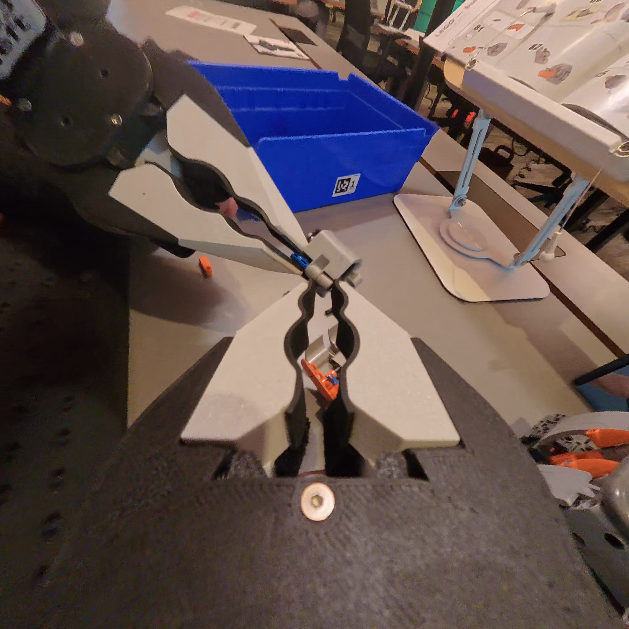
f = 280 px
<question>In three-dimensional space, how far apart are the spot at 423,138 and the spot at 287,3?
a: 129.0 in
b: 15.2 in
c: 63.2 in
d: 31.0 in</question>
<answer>c</answer>
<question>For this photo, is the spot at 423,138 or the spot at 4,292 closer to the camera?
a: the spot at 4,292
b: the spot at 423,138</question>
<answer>a</answer>
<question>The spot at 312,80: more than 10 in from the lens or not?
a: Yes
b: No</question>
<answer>a</answer>
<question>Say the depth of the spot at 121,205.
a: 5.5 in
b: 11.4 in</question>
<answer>a</answer>
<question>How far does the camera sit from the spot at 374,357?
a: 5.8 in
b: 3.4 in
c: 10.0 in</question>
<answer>b</answer>
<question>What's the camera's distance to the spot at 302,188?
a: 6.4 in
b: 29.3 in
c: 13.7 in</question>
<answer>c</answer>
